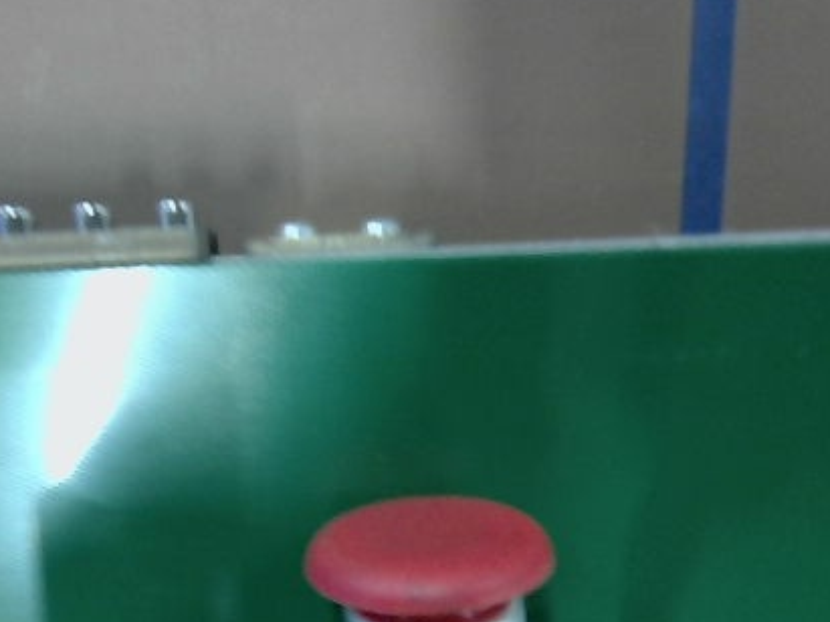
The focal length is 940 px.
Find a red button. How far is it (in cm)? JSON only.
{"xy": [427, 560], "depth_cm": 16.0}
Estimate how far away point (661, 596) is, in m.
0.172
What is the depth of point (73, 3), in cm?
21.5
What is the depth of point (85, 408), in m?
0.164
